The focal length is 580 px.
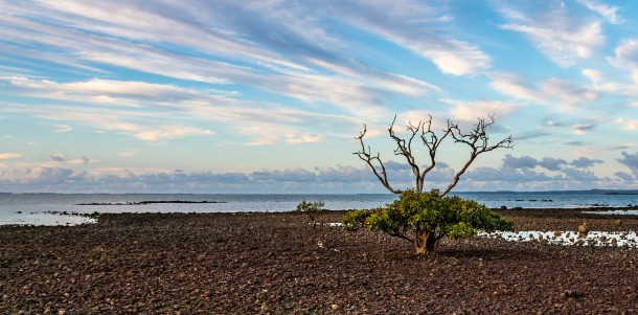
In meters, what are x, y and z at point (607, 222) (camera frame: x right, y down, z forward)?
(29.71, 6.69, 60.06)

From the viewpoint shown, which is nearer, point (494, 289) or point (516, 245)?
point (494, 289)

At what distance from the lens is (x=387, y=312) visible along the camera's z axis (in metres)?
14.4

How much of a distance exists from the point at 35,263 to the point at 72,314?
8.99m

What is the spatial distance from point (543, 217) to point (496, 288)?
196 feet

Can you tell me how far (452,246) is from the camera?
2872 centimetres

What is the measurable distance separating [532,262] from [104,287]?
15.8 metres

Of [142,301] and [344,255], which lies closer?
[142,301]

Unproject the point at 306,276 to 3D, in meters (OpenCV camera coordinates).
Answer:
(-0.39, 3.91, 19.12)

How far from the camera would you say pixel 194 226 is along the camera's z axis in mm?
49375

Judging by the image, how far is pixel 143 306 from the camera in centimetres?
1497

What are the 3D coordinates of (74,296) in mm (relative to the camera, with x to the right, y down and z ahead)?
(-6727, 3832, 16047)

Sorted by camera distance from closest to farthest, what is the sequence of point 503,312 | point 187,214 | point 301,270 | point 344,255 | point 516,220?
point 503,312 → point 301,270 → point 344,255 → point 516,220 → point 187,214

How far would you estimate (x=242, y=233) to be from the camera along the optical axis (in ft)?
124

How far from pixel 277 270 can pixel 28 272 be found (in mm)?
8446

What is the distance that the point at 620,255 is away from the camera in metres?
26.2

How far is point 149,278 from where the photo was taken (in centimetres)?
1862

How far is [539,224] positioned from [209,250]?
121ft

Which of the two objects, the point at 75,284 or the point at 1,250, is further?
the point at 1,250

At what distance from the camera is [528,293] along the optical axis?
16.7m

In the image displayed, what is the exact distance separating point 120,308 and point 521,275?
12.7 m

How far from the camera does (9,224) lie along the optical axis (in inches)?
2060

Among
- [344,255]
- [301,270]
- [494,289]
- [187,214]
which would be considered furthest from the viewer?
[187,214]
